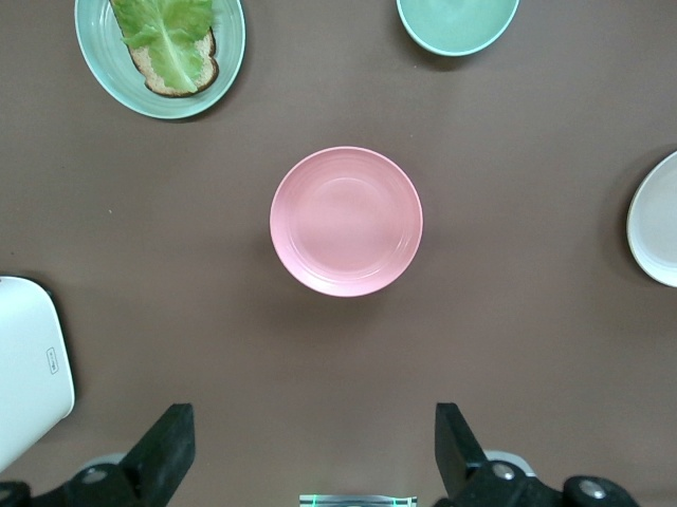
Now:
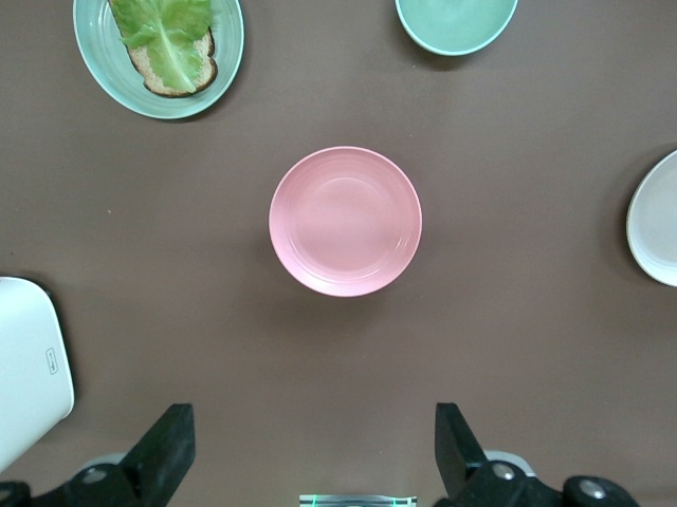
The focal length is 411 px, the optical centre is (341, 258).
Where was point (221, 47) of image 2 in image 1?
[222, 46]
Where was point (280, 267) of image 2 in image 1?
[281, 267]
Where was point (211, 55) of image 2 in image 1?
[212, 55]
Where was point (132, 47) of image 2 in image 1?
[134, 46]
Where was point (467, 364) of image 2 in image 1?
[467, 365]
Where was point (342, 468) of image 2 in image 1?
[342, 468]
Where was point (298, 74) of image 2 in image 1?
[300, 74]
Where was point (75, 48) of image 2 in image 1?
[77, 47]
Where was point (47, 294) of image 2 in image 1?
[47, 293]
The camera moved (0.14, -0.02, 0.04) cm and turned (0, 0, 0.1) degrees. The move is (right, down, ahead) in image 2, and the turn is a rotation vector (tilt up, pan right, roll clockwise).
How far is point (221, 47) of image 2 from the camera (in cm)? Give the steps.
In image 1: (222, 46)
Lens distortion: small
Without the rotation = (222, 46) rotated by (0, 0, -0.1) degrees = (222, 46)
Disparity in x = 222 - 221 = 1 px, too small to triangulate
Depth by eye ≈ 49.7 cm
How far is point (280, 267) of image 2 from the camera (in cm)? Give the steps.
In image 1: (281, 267)
Lens distortion: small
Without the rotation = (281, 267) rotated by (0, 0, -0.1) degrees = (281, 267)
Disparity in x = 281 - 280 = 1 px, too small to triangulate
Depth by eye ≈ 57.6 cm
